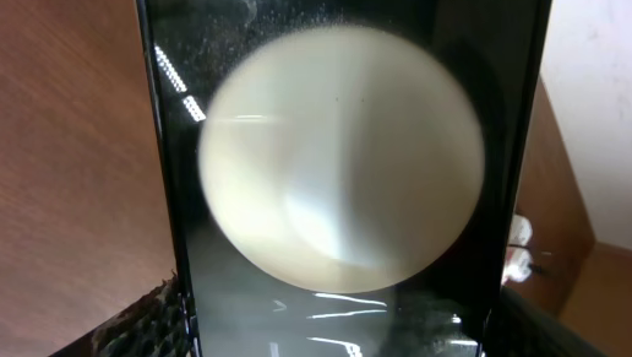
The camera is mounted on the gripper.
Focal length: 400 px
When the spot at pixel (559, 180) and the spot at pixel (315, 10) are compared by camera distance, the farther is the spot at pixel (559, 180).
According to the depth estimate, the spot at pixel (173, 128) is 86 mm from the camera.
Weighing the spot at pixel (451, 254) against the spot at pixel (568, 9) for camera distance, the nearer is the spot at pixel (451, 254).
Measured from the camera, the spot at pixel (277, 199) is 89 mm away.
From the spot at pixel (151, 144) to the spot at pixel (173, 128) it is 275 mm.
